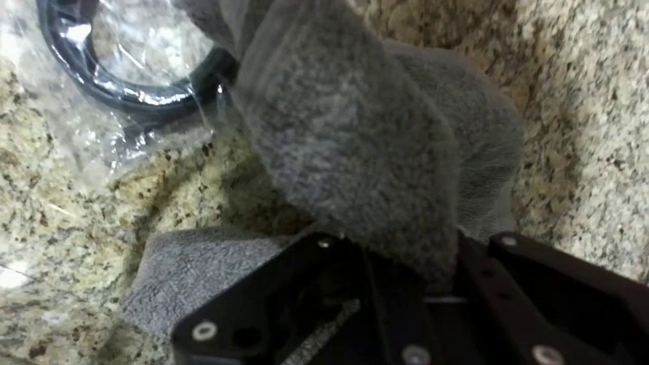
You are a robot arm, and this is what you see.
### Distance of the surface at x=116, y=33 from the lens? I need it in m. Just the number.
0.255

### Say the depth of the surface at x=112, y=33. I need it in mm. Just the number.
254

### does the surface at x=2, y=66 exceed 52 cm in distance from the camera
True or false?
False.

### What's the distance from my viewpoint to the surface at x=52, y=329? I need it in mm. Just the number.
244

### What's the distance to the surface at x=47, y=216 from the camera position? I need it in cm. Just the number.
27.1

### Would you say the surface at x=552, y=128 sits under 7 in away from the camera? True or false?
False.

